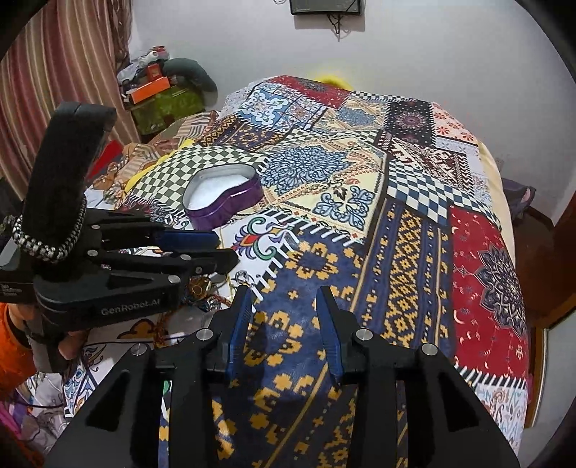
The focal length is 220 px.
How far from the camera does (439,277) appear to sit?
16.1 centimetres

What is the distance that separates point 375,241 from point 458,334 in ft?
0.370

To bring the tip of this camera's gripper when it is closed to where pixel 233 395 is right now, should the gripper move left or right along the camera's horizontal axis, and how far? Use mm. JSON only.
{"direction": "left", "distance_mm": 25}

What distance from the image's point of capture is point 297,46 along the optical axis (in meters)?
0.968

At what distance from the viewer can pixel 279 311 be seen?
140mm

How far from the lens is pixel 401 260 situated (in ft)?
0.577

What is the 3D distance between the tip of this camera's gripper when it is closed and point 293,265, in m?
0.042

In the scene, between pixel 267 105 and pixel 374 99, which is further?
pixel 374 99

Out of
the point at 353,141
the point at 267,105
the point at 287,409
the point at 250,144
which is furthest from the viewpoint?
the point at 267,105

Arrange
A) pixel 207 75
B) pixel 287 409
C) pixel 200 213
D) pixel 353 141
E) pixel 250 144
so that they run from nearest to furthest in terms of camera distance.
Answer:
1. pixel 287 409
2. pixel 200 213
3. pixel 353 141
4. pixel 250 144
5. pixel 207 75

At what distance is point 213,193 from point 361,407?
264 millimetres

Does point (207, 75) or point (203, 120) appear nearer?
point (203, 120)

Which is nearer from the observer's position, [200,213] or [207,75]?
[200,213]

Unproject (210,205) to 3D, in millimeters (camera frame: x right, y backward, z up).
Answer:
(-75, -230, 35)

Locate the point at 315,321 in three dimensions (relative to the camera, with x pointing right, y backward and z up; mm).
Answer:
(22, -132, -52)

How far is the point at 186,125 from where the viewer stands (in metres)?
0.957

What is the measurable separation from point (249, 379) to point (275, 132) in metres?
0.491

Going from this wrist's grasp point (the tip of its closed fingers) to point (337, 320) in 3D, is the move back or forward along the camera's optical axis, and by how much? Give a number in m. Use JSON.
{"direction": "back", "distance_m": 0.041}

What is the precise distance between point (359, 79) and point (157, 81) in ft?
4.208

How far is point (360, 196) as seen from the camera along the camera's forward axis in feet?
0.696

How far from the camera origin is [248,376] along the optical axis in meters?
0.103

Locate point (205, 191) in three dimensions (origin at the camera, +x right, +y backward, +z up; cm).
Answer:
(-9.6, -27.0, 5.9)

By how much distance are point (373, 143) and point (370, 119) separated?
274 millimetres

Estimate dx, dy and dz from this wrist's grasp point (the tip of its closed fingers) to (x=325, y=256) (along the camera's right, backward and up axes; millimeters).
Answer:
(35, -47, 21)

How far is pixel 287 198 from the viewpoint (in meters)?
0.250

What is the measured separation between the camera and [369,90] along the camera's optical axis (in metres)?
1.027

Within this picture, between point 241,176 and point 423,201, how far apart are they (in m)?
0.229
